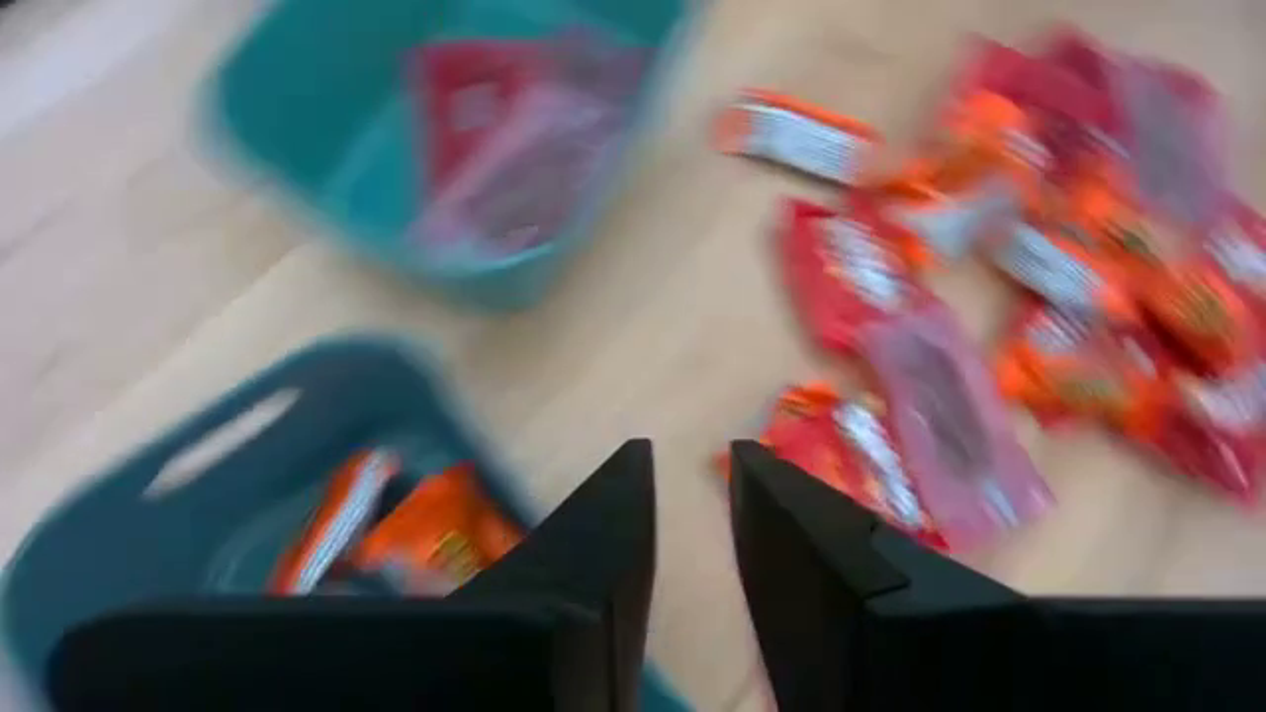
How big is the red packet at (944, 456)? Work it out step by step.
Real size ≈ 11.0 cm
Edge pixels: (876, 322), (986, 539)
Size in the image = √((986 − 876)² + (539 − 322)²) = 243 px
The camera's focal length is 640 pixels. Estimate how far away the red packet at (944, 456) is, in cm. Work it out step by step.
Distance from the camera = focal length × real size ÷ size in the image = 640 × 11.0 ÷ 243 = 29.0 cm
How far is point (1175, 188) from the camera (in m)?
0.357
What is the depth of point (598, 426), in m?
0.292
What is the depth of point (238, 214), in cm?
30.7
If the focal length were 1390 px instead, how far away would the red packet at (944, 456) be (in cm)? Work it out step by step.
Distance from the camera = focal length × real size ÷ size in the image = 1390 × 11.0 ÷ 243 = 62.9 cm
